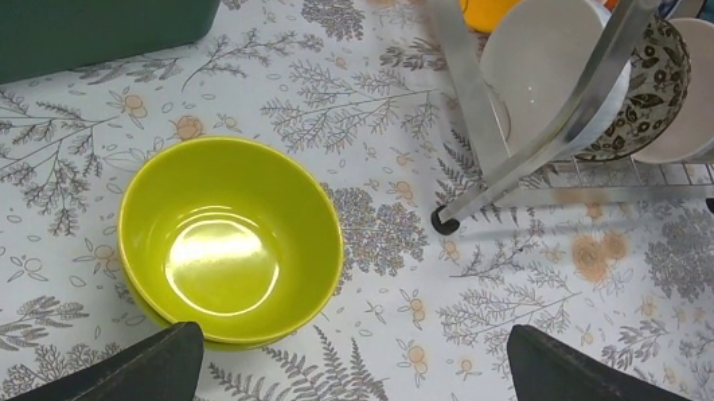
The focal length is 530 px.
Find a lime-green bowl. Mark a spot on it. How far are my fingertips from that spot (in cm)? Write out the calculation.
Where the fingertips would meet: pixel (354, 336), depth: about 14.9 cm
Lime-green bowl: pixel (230, 240), depth: about 30.7 cm
Ahead = object depth - fingertip depth = 30.7 - 14.9 = 15.8 cm
Right of the fingertips: about -7.3 cm
Down from the fingertips: about -3.7 cm
Total distance = sqrt(ahead^2 + right^2 + down^2) = sqrt(15.8^2 + (-7.3)^2 + (-3.7)^2) = 17.8 cm
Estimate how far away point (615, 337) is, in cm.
46.3
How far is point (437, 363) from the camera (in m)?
0.379
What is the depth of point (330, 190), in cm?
38.7
